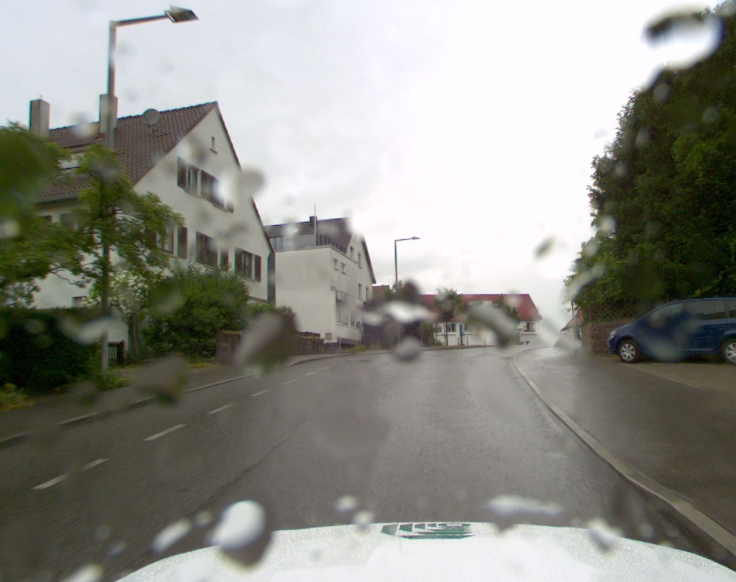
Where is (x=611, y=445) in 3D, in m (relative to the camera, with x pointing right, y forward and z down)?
(2.67, 5.73, 1.67)

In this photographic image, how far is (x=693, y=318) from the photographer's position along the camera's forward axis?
13011 millimetres

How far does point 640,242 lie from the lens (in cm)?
1476

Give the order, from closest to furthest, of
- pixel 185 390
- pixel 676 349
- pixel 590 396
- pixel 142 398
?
pixel 590 396 → pixel 142 398 → pixel 185 390 → pixel 676 349

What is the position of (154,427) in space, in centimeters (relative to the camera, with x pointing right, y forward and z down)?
(-287, 774, 185)

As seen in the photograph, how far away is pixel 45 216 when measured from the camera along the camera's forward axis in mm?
9622

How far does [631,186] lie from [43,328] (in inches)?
630

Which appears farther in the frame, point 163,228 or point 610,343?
point 610,343

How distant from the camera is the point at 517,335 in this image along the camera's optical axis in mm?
76083

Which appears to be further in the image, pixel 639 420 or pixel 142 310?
pixel 142 310

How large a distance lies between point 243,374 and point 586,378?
8617 millimetres

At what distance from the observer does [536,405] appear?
29.0 feet

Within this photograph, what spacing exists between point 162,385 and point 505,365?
932cm

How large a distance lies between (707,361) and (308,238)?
29.0 meters

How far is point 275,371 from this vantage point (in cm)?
1562

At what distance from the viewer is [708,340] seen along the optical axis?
12.5 metres

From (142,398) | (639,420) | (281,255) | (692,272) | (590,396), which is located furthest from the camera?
(281,255)

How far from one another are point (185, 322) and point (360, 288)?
30.3 meters

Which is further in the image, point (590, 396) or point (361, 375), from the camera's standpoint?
point (361, 375)

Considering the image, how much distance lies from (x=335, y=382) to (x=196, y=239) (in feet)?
44.5

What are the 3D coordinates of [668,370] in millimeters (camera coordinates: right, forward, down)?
(6642, 11505, 1735)

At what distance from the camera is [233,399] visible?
10.5 metres

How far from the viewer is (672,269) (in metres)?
14.0
